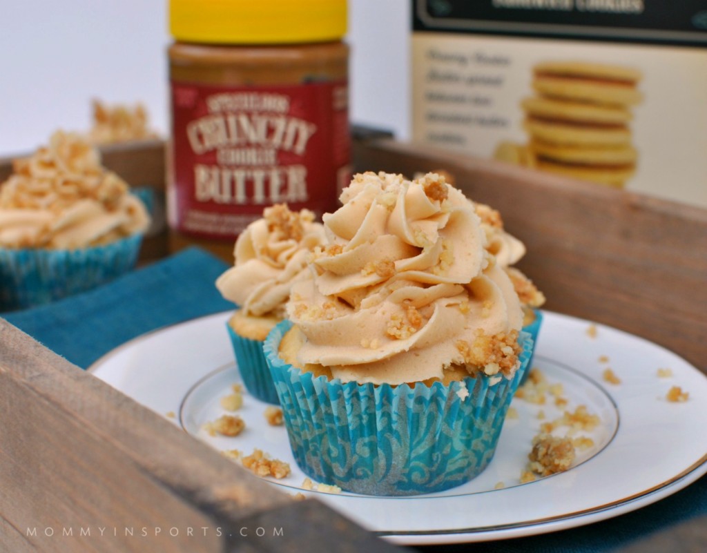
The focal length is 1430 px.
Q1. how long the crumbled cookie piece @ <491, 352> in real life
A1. approx. 16 millimeters

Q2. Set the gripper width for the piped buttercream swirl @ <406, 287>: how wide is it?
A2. approx. 58 millimeters

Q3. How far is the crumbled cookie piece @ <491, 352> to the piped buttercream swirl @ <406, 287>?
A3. approx. 29 millimeters

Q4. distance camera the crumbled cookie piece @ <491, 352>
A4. approx. 378 millimeters

